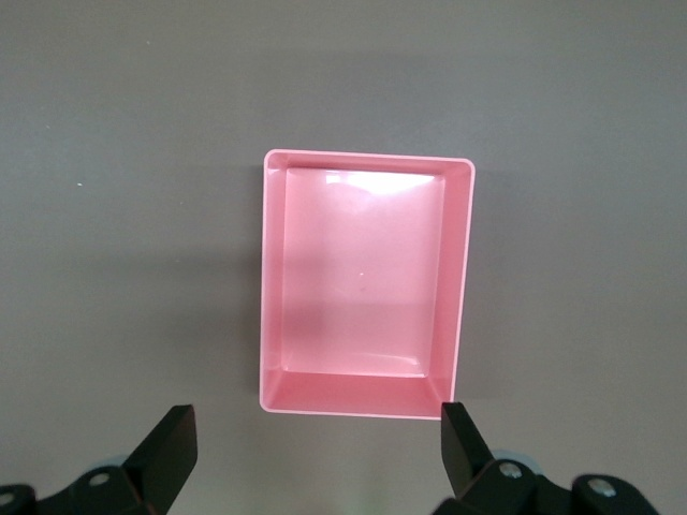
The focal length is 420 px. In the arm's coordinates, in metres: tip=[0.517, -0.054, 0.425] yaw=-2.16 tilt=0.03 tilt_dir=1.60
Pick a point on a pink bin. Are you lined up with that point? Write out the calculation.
Pink bin: pixel (366, 231)
Where the gripper would land: (343, 260)
Gap right in the picture ≈ 0.033 m
Gap up in the picture ≈ 0.041 m
Picture right, in the arm's axes = (cos(yaw), sin(yaw)) = (cos(-2.16), sin(-2.16)) = (-0.556, -0.831)
Picture up, in the arm's axes = (-sin(yaw), cos(yaw)) = (0.831, -0.556)
Move = gap right × picture right + gap up × picture up = 0.033 × (-0.556, -0.831) + 0.041 × (0.831, -0.556) = (0.016, -0.050) m
Goal = tip + move = (0.517, -0.054) + (0.016, -0.050) = (0.533, -0.104) m
Distance to move = √(0.016² + (-0.050)²) = 0.052 m
Lined up (within 0.02 m)? 0.052 ≥ 0.02, so no
